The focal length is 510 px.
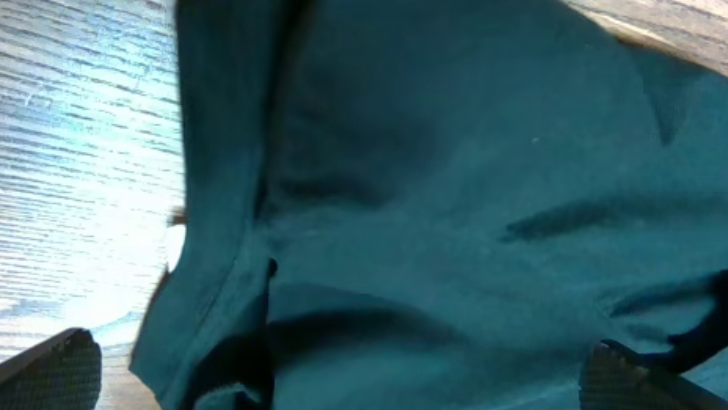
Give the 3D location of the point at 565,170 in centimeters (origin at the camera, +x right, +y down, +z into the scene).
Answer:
(6.6, -1.1, 16.9)

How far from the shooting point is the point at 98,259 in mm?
178

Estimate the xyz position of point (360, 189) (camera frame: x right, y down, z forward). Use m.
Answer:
(-0.001, -0.005, 0.156)

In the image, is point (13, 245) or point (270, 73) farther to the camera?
point (13, 245)

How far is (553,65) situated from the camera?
0.141 metres

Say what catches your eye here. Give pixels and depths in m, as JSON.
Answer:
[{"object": "rumpled cloth", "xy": [468, 176], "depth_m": 0.162}]

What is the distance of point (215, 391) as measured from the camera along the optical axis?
0.217 metres

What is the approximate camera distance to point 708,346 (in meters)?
0.262

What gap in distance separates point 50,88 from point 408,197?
106mm

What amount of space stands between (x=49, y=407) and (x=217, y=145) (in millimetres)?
88

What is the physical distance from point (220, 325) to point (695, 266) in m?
0.202

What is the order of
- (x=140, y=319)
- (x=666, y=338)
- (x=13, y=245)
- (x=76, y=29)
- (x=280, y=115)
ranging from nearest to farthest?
(x=76, y=29), (x=280, y=115), (x=13, y=245), (x=140, y=319), (x=666, y=338)

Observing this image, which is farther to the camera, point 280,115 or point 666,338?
point 666,338

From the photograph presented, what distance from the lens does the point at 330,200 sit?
0.157 metres

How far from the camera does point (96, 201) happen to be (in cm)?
16.0

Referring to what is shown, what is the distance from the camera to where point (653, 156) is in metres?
0.176

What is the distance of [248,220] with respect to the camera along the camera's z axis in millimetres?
173

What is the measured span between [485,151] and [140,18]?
103 millimetres
